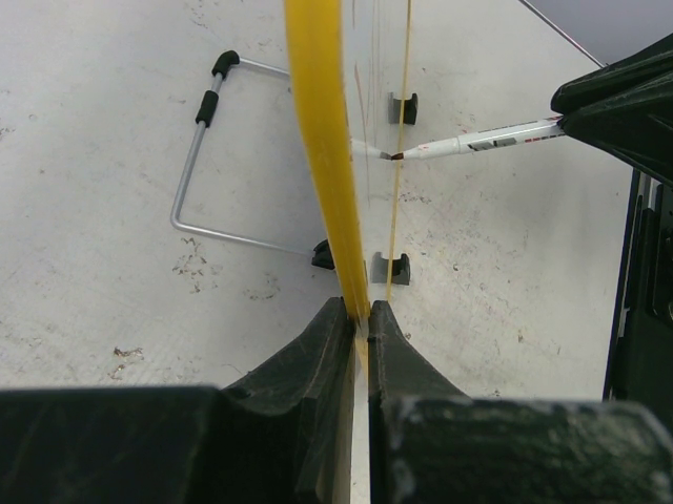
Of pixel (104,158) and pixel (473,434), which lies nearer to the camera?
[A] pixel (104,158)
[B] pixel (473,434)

B

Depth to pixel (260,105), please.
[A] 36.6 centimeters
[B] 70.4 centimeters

A

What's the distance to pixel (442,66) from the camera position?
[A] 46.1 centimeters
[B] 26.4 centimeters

A

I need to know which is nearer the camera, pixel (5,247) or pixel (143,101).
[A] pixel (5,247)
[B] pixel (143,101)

A

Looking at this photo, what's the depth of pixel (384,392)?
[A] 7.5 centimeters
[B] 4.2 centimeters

A

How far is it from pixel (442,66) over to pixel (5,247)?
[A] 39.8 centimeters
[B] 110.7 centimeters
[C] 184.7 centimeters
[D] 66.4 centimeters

A

